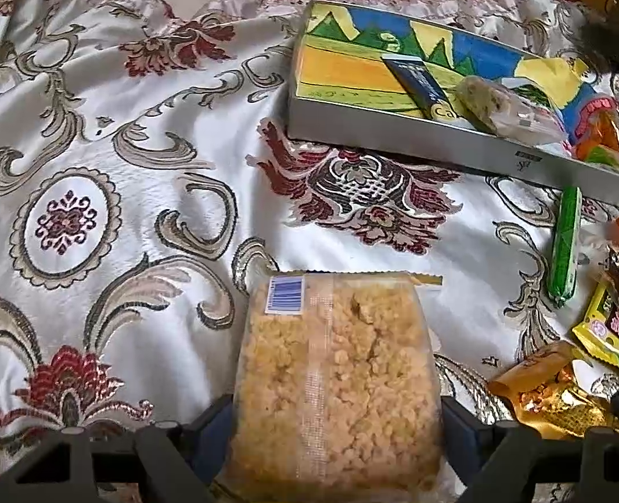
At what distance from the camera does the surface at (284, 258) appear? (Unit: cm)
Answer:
22.9 centimeters
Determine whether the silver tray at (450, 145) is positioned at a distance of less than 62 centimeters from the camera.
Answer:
yes
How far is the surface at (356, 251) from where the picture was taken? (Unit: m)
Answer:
0.241 meters
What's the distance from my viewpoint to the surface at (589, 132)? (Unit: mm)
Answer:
348 millimeters
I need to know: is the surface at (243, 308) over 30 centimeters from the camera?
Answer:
no
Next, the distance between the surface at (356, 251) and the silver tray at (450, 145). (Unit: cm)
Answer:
13.0 centimeters
